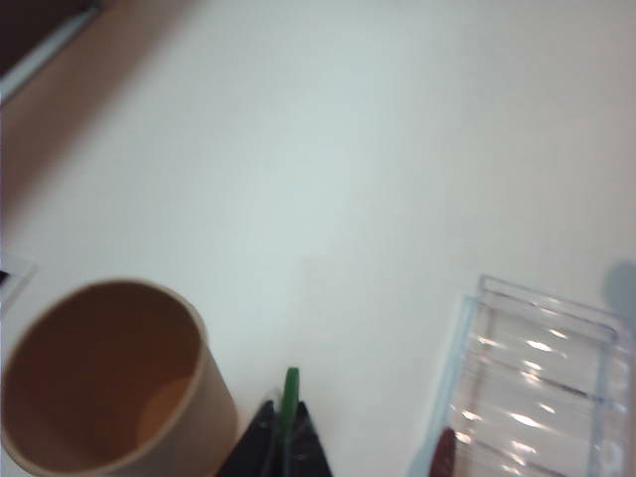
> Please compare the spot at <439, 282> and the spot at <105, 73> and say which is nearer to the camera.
spot at <439, 282>
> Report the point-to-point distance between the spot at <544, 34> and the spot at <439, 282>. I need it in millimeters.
277
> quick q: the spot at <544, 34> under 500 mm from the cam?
Yes.
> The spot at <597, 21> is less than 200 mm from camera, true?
No.
